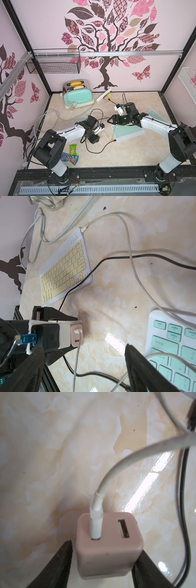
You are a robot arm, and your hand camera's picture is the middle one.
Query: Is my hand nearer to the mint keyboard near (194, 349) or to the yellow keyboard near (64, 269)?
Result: mint keyboard
